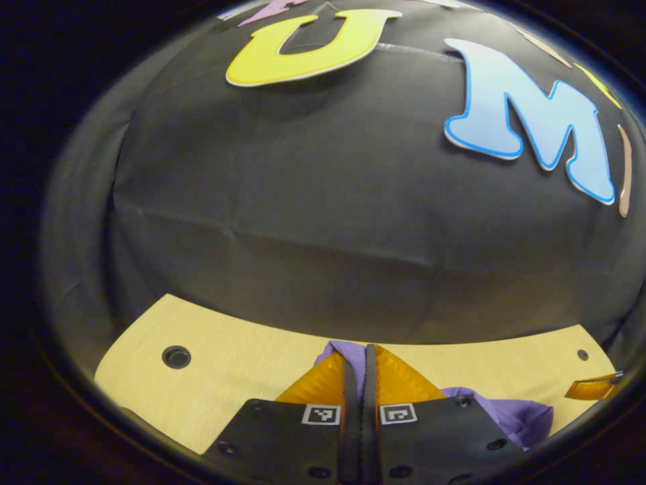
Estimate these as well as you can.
From the surface at (388, 183) to the surface at (215, 130) it is 32.9 cm.
From the surface at (534, 203) to the surface at (463, 244) it is 14.6 cm.
From the surface at (522, 192) to the surface at (179, 302) it is 67.7 cm.
Seen from the camera, the surface at (388, 183) lies at a depth of 25.9 cm.
Between the surface at (463, 244) and the surface at (179, 302), the one lying at greater depth is the surface at (179, 302).
Measured from the camera, the surface at (215, 130) is 31.0 cm away.
